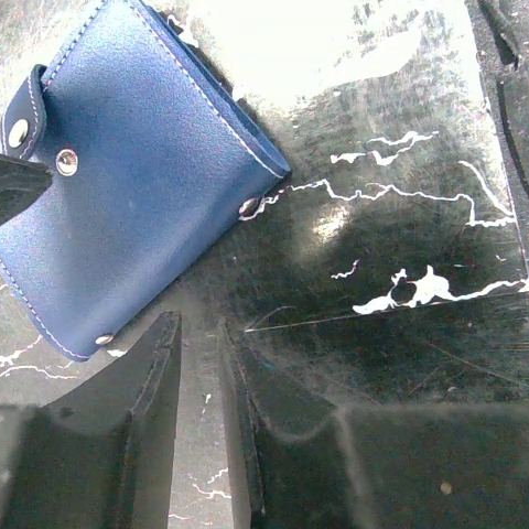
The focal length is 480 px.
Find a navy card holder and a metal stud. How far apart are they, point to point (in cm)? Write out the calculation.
Navy card holder: pixel (162, 159), depth ≈ 14.1 cm
Metal stud: pixel (19, 129), depth ≈ 15.0 cm
Gap across the image ≈ 4.8 cm
Depth gap = 15.0 − 14.1 = 0.9 cm
Straight-line distance = √(gap across the image² + depth gap²) = √(4.8² + 0.9²) = 4.9 cm
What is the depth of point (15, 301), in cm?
20.4
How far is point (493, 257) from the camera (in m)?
0.12
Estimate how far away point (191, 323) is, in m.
0.17
